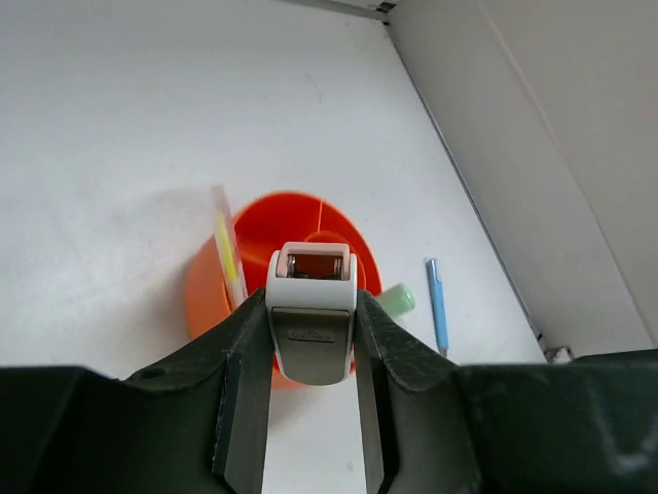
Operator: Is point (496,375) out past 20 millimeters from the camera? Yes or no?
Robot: Yes.
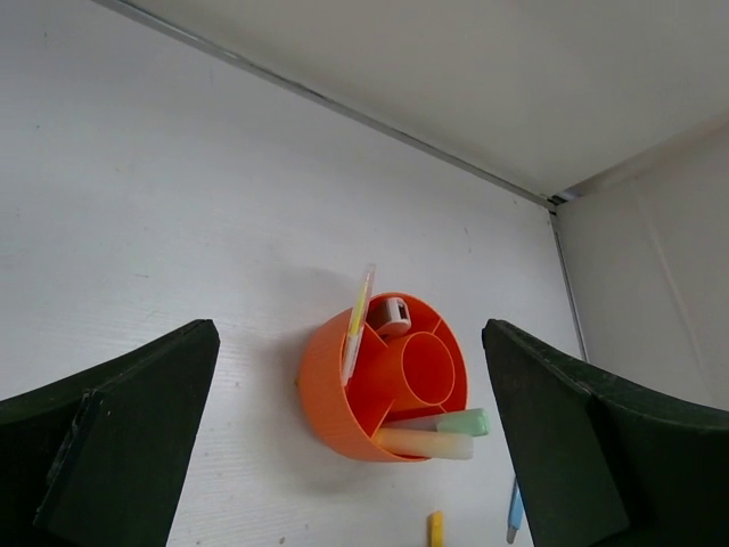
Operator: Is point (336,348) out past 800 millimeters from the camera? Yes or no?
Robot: No.
